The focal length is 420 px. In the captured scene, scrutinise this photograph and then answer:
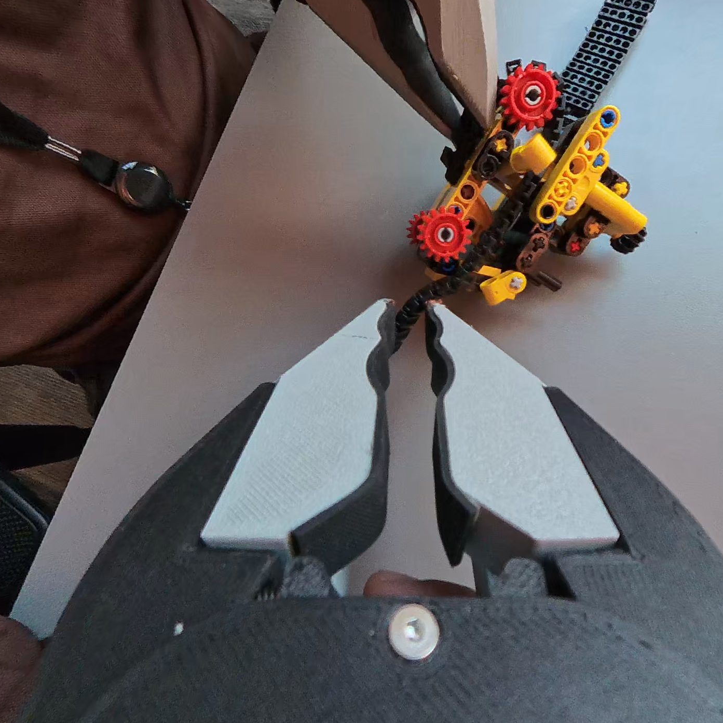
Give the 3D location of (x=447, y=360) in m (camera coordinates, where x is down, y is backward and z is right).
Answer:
(-0.001, -0.103, 0.022)

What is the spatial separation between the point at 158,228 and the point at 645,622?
319 millimetres

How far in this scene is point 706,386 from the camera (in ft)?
0.49

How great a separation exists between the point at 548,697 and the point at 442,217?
0.12 meters

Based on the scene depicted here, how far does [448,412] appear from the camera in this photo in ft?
0.29

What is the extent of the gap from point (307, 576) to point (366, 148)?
0.677 feet

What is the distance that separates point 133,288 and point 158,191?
0.07 m

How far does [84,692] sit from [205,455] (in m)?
0.04

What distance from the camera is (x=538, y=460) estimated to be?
7.4cm

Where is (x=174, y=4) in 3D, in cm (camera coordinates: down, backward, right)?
(-22.2, -26.6, -11.4)

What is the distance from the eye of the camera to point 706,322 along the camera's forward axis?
0.15 meters

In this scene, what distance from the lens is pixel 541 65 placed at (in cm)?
11.9

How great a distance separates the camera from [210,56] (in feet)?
0.94

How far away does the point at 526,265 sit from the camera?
5.51 inches

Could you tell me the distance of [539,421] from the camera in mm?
82

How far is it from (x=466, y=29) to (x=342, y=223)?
0.11 metres

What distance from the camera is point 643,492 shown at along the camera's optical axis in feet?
0.22

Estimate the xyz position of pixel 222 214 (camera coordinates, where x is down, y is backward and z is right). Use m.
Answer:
(-0.078, -0.229, -0.071)
